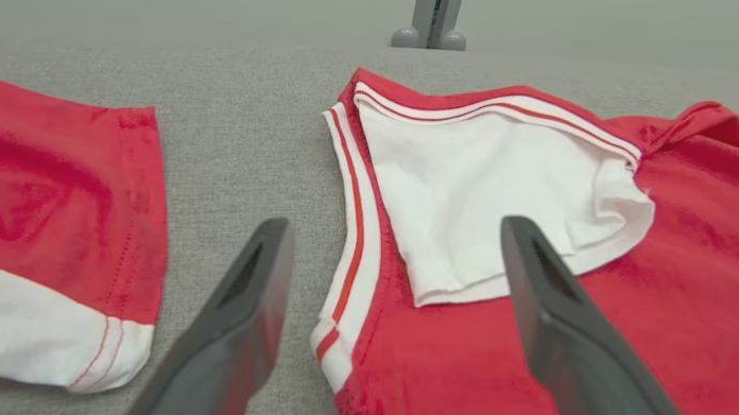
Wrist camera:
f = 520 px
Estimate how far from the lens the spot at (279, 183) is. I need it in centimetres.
Depth: 25.5 cm.

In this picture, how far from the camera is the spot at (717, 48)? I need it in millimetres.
Somewhere near 822 mm.

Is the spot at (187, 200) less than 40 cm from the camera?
yes

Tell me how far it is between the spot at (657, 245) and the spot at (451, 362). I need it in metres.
My estimate is 0.117 m.

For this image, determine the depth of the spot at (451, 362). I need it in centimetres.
Close to 18.5 cm.

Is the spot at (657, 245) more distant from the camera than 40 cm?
no

